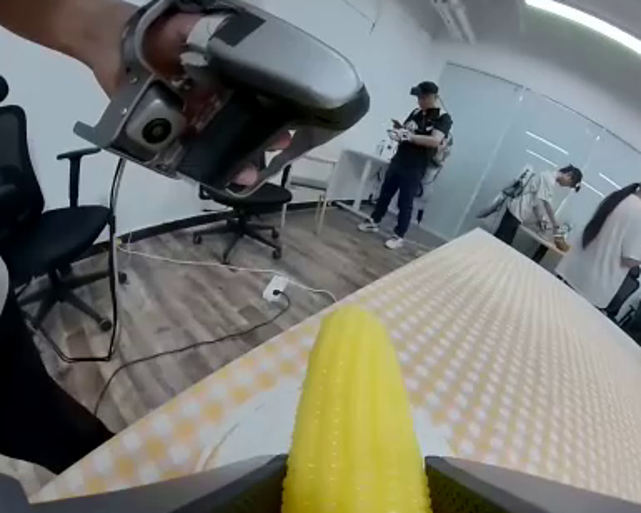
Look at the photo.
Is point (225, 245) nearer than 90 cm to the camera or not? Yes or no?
no
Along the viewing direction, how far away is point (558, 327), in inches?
14.1 in
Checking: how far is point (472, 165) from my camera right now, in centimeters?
306.3 cm
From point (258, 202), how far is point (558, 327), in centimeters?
156.1 cm
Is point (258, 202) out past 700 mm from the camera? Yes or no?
yes
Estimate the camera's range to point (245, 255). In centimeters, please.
180.3 cm
